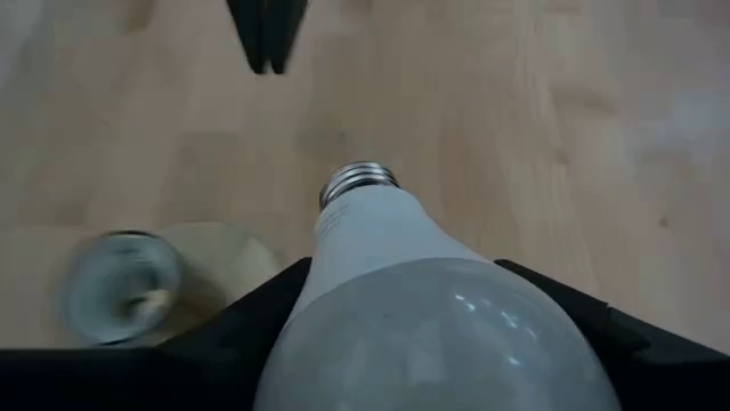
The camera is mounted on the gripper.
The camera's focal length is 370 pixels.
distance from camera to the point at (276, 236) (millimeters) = 224
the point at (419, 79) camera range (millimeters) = 278
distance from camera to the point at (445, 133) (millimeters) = 260
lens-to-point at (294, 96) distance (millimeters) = 267
